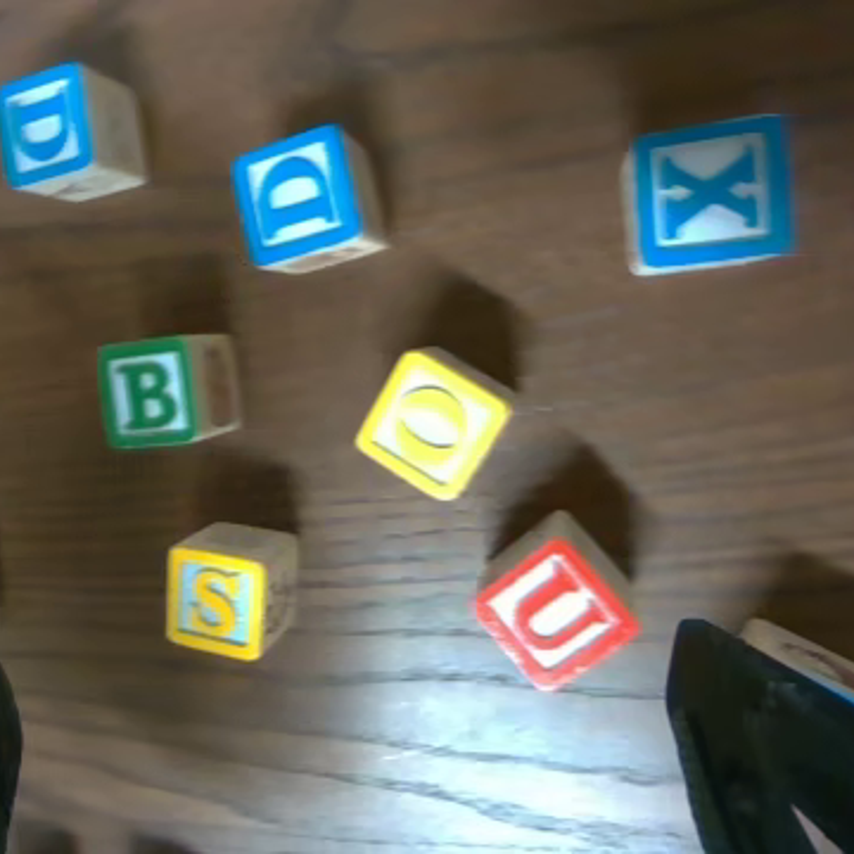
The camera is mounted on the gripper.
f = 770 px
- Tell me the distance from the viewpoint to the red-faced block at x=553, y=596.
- 19.0 centimeters
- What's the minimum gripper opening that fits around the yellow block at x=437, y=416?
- 3.0 centimeters
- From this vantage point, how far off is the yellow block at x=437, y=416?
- 19.4 centimeters
